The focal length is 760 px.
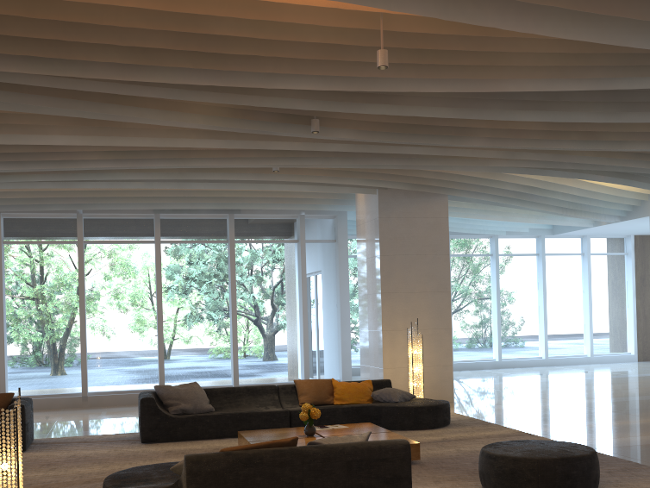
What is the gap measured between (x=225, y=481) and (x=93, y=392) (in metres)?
9.32

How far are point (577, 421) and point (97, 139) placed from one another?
7.12 metres

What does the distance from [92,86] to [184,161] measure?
3276 millimetres

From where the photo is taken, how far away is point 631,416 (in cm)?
1058

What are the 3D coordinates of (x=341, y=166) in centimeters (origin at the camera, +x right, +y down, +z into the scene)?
(22, -102, 1036)

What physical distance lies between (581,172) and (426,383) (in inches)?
163

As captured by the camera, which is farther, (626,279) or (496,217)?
(626,279)

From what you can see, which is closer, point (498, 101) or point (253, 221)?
point (498, 101)

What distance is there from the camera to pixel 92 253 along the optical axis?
1407 cm

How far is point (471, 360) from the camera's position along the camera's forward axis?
19874mm

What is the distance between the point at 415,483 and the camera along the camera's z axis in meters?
6.66

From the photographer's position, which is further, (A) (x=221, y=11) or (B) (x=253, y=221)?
(B) (x=253, y=221)

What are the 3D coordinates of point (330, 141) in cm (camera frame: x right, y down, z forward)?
(7, -121, 926)

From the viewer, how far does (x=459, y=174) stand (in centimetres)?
1278

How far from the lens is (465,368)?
1967cm

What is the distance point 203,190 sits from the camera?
13460 millimetres

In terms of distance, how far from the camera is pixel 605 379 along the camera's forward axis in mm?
16026

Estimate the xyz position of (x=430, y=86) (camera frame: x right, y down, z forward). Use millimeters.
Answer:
(941, -1393, 6985)

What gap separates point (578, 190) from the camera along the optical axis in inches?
603

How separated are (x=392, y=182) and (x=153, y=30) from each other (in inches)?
256

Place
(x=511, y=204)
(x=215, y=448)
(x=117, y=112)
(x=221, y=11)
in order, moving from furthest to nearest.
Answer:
(x=511, y=204) > (x=215, y=448) > (x=117, y=112) > (x=221, y=11)

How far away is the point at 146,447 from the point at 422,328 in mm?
5435

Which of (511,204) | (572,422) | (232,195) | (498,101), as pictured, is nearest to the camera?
(498,101)
